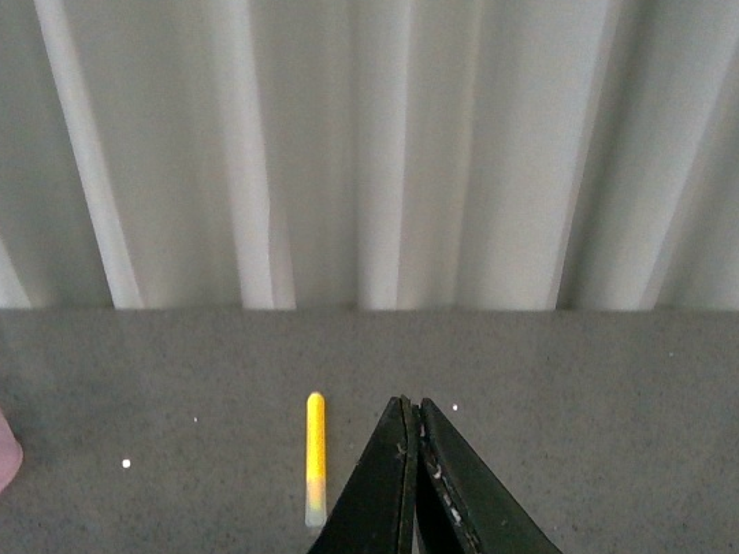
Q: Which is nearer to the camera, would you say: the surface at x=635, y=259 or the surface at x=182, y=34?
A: surface at x=182, y=34
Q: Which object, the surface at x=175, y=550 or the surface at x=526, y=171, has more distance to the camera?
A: surface at x=526, y=171
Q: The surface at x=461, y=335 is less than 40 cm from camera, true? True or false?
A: false
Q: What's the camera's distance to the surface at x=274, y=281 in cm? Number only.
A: 62
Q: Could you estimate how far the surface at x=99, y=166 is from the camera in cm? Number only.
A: 54
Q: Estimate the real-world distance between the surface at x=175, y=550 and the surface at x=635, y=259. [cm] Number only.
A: 54
